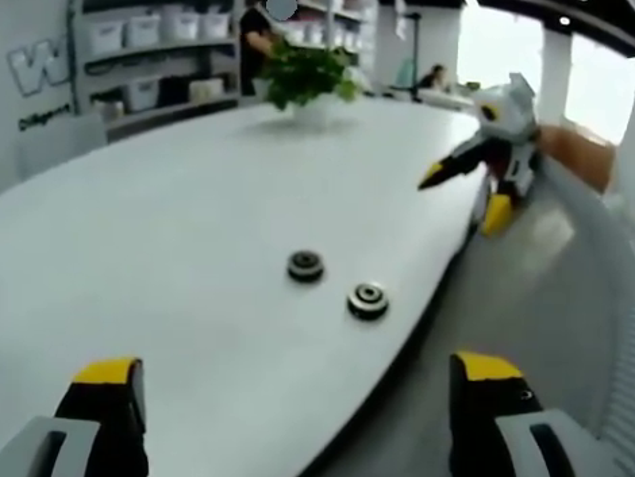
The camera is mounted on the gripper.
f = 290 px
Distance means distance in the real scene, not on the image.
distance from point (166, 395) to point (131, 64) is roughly 279.5 cm
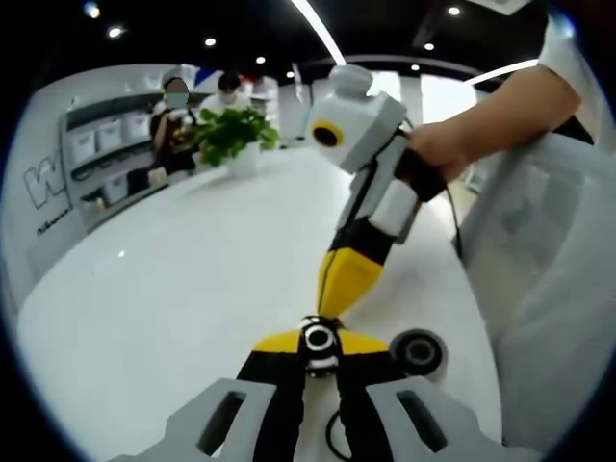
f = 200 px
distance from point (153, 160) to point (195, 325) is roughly 285.6 cm
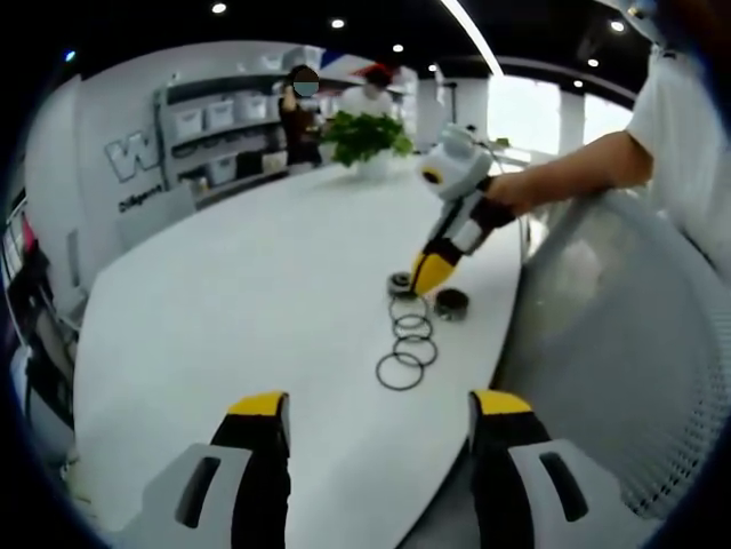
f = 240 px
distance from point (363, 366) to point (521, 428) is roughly 17.4 cm
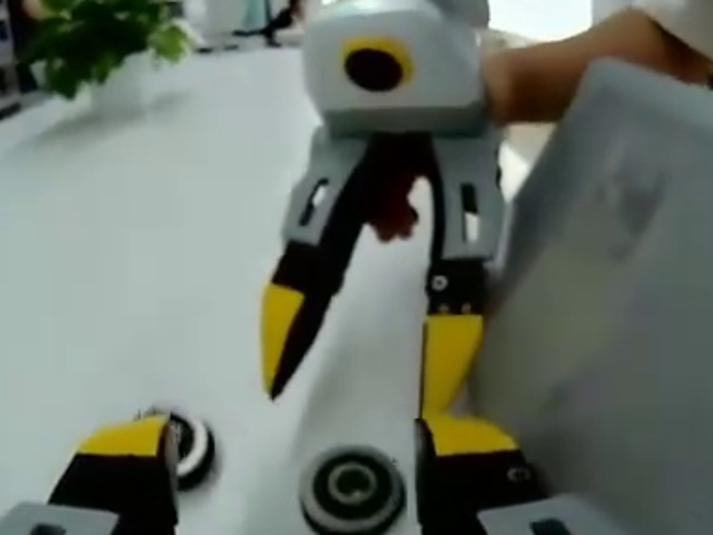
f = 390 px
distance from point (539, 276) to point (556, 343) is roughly 4.8 cm
